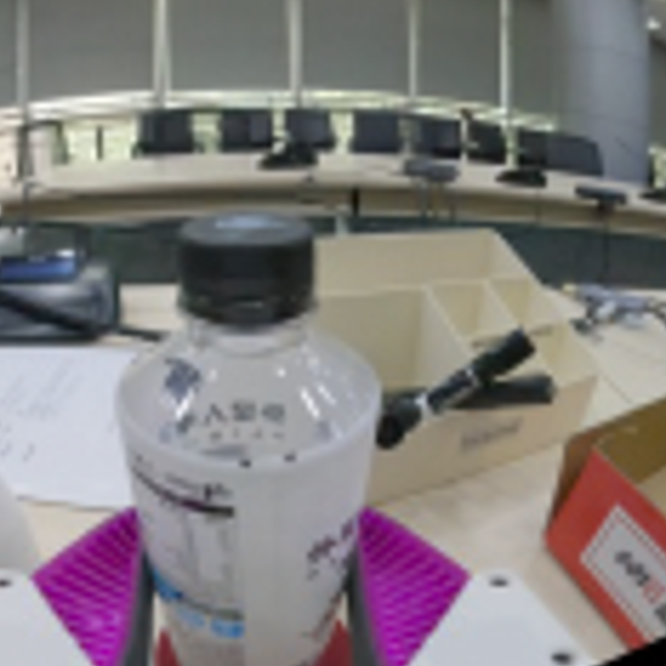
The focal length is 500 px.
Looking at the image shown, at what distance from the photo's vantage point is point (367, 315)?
0.35 meters

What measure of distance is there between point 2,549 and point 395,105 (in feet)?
19.02

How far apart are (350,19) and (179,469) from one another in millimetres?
5682

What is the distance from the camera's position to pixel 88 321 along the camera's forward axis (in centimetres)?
45.1

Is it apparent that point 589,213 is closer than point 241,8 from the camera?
Yes

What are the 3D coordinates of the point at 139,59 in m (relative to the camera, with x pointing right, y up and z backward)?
(-1.825, 2.720, -4.113)

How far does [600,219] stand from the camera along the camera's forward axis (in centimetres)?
176.4

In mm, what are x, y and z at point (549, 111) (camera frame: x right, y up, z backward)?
(3104, 2967, -5893)

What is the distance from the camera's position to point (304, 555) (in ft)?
0.37

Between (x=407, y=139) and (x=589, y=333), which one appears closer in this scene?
(x=589, y=333)

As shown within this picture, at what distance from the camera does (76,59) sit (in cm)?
388.1

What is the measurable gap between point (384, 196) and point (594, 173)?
2.37 metres

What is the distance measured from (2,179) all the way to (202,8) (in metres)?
2.71

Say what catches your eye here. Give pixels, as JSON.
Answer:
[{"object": "clear plastic water bottle", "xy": [241, 452]}]

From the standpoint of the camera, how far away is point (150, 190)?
148.8 cm

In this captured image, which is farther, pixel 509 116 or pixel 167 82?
pixel 509 116

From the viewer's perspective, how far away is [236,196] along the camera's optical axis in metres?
1.55

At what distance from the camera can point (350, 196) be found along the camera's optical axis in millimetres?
1604
